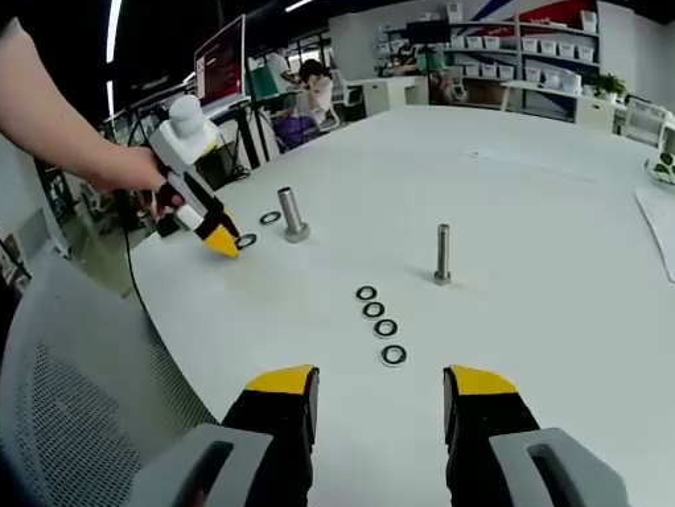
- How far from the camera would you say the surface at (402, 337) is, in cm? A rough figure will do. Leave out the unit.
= 21
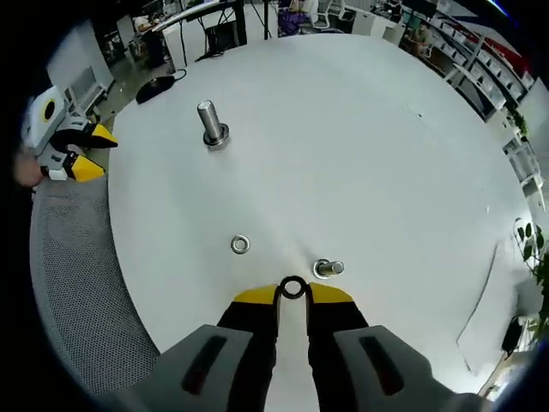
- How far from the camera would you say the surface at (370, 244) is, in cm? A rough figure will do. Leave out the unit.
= 18
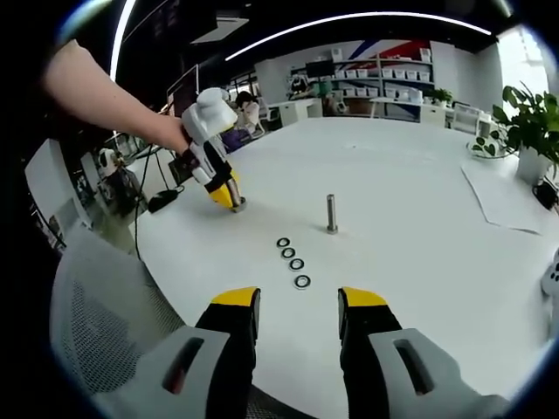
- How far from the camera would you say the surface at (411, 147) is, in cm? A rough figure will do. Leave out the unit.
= 48
